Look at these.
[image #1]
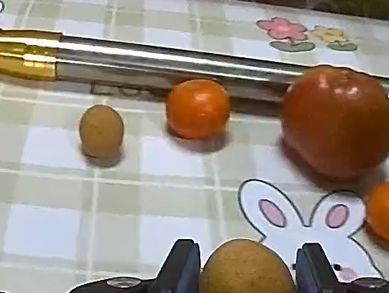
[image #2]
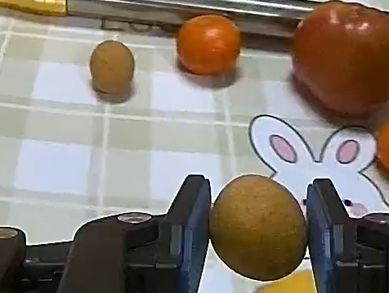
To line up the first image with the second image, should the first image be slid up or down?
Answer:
up
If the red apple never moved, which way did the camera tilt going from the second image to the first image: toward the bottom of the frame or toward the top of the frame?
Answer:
toward the top of the frame
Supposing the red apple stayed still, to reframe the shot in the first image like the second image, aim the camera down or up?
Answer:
down
